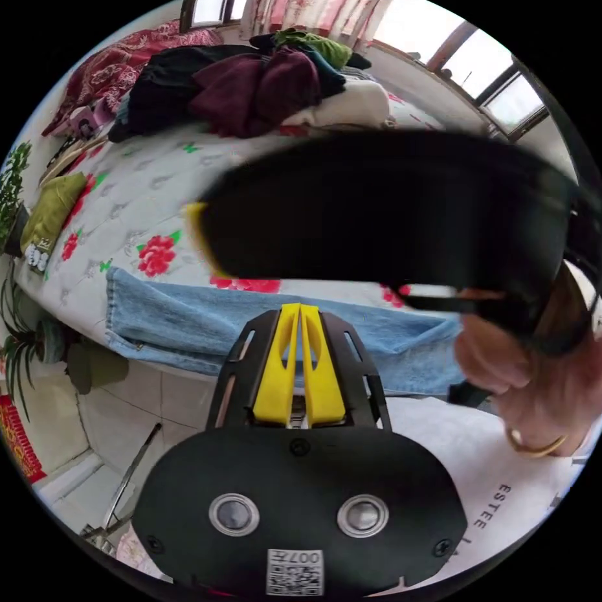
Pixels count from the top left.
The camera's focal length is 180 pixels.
Depth comparison of the spot at pixel (x=218, y=337) and the spot at pixel (x=224, y=294): the farther is the spot at pixel (x=224, y=294).
A string stretched from the spot at pixel (x=184, y=164) to the spot at pixel (x=218, y=337) would measure 14.8 inches.
Of the spot at pixel (x=235, y=420) and the spot at pixel (x=169, y=195), the more distant from the viewpoint is the spot at pixel (x=169, y=195).
Seen from the camera, the spot at pixel (x=184, y=164) lies at a depth of 11.0 inches.
The spot at pixel (x=169, y=195) and the spot at pixel (x=224, y=294) are 9.6 inches apart.
In the comparison between the spot at pixel (x=197, y=300) and the spot at pixel (x=326, y=423), the closer to the camera is the spot at pixel (x=326, y=423).
The estimated distance from the spot at pixel (x=326, y=423) to the spot at pixel (x=197, y=300) is 9.4 inches.
